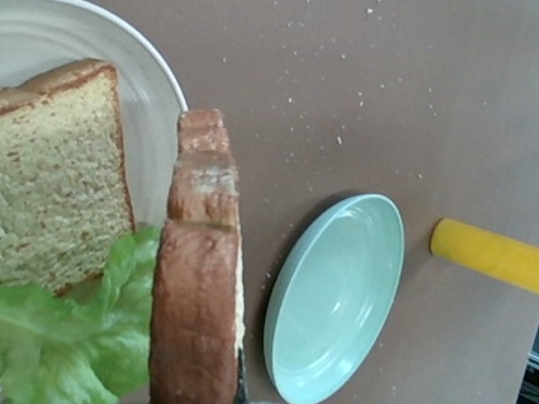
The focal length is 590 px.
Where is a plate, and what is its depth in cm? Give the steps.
Pixel: (338, 279)
Edges: (283, 395), (383, 196)
Apparent size = √((383 − 283)² + (395 − 196)²) = 223 px
Actual size ≈ 19.7 cm
Depth = focal length × actual size ÷ apparent size = 590 × 19.7 ÷ 223 = 52.1 cm
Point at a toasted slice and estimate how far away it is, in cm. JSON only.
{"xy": [3, 183], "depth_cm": 26.3}
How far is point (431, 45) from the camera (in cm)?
57.9
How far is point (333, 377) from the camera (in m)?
0.562
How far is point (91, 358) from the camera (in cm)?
22.2
